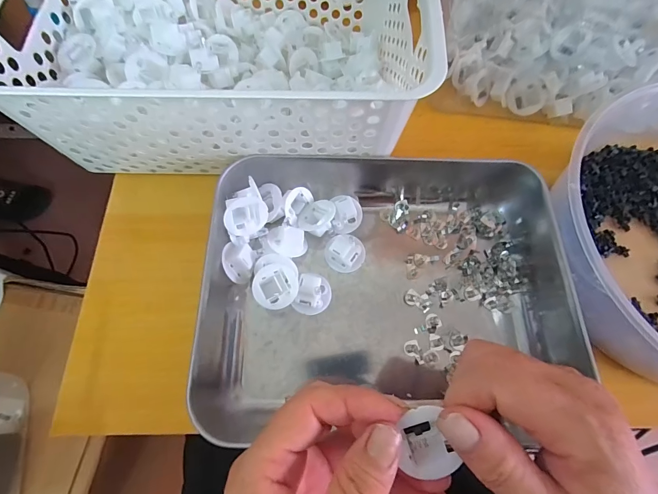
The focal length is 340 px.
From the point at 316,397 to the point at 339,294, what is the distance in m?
0.125

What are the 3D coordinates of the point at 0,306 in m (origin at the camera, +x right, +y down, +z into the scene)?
(-0.306, 0.056, 0.317)

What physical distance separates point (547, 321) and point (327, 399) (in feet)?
0.621

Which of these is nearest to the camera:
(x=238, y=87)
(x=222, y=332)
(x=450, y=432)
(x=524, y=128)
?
(x=450, y=432)

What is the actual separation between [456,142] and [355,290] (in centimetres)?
18.5

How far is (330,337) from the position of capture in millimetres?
259

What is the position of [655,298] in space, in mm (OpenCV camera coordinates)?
(265, 42, 277)

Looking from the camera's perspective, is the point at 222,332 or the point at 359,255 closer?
the point at 222,332

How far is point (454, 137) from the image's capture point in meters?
0.339

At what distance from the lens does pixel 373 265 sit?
0.922 feet

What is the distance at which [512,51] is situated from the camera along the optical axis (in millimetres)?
332

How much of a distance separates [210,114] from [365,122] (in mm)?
100

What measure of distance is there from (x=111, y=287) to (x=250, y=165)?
14.3 centimetres

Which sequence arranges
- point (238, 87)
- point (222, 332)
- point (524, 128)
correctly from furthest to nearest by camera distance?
point (524, 128) > point (238, 87) > point (222, 332)

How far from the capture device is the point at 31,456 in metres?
0.277

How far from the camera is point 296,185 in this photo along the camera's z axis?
0.293m

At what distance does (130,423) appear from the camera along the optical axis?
0.773ft

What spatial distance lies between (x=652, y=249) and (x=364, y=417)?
307 mm

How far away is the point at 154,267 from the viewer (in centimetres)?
27.5

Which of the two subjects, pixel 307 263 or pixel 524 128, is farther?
pixel 524 128

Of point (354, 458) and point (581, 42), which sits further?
point (581, 42)

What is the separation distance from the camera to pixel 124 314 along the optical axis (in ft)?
0.858

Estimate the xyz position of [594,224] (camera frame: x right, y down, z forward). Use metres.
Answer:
(0.228, -0.019, 0.294)
